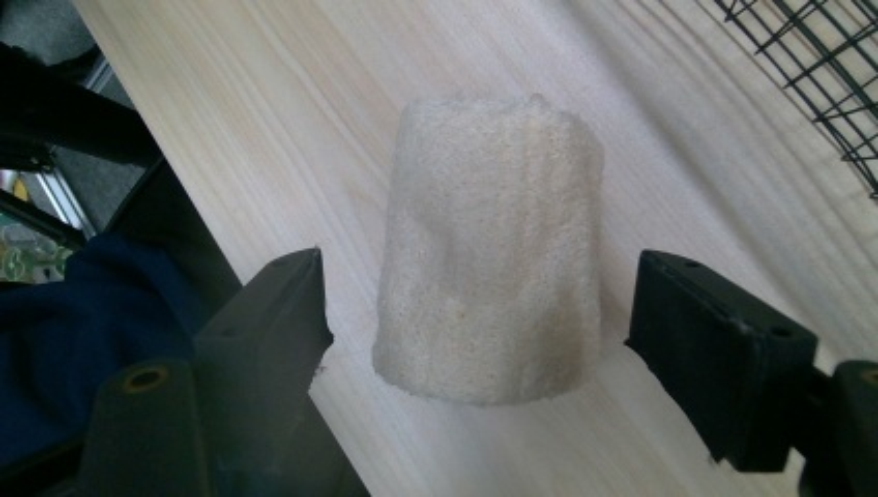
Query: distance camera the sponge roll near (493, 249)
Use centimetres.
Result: It's roughly 11.0 cm from the lens.
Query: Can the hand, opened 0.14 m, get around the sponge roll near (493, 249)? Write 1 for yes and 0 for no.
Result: 1
